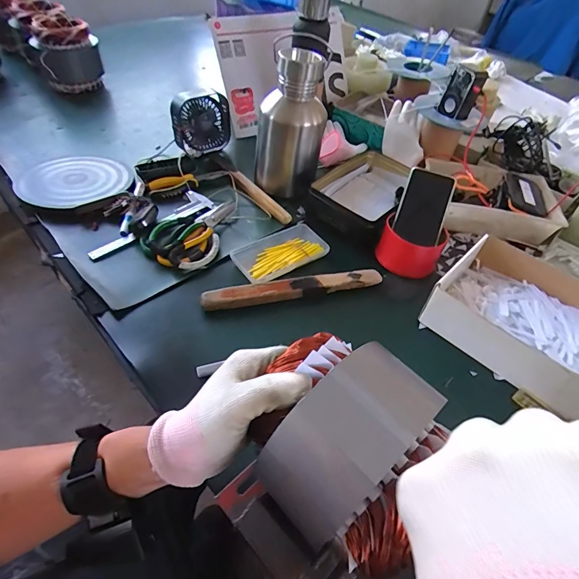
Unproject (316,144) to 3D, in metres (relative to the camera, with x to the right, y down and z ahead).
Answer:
(0.051, -0.270, 0.709)

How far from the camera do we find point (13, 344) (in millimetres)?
1397

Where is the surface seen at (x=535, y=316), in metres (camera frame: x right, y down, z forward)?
(0.351, 0.038, 0.544)

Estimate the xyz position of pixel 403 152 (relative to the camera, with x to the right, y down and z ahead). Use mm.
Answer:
(260, -310, 865)

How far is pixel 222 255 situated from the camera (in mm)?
617

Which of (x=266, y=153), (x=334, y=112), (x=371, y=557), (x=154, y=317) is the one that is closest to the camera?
(x=371, y=557)

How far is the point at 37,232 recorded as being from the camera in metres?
0.64

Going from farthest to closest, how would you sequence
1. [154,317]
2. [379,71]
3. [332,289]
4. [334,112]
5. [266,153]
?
[379,71] > [334,112] > [266,153] > [332,289] > [154,317]

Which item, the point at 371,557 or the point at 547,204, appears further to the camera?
the point at 547,204

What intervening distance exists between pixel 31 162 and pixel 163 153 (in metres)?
0.25

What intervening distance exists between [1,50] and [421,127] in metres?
1.13

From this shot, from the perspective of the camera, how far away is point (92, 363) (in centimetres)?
141.3

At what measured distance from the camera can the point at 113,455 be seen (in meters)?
0.30

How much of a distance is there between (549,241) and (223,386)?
27.76 inches

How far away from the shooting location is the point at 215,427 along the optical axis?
0.887 feet

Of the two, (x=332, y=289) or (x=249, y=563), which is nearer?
(x=332, y=289)

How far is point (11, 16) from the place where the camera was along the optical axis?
3.187ft

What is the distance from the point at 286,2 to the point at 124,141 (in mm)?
949

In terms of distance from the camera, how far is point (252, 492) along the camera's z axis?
1.204 ft

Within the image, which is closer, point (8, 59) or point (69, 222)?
point (69, 222)

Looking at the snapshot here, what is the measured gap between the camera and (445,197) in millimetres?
640

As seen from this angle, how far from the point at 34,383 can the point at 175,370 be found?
102.5cm

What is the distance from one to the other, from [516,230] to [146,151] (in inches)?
30.24
